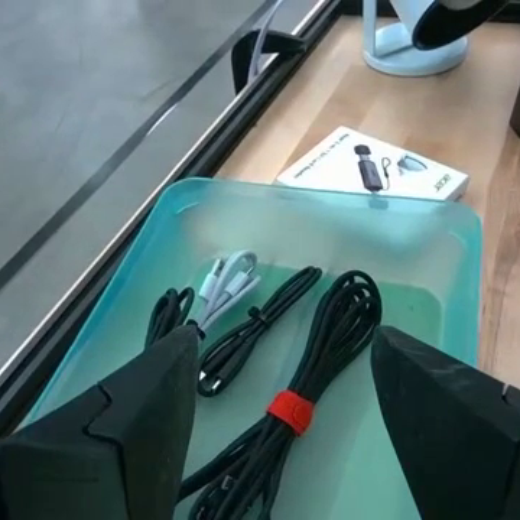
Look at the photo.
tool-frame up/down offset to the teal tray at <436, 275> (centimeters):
5.3 down
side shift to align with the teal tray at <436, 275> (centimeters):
11.3 to the right
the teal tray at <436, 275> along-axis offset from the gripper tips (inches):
7.2
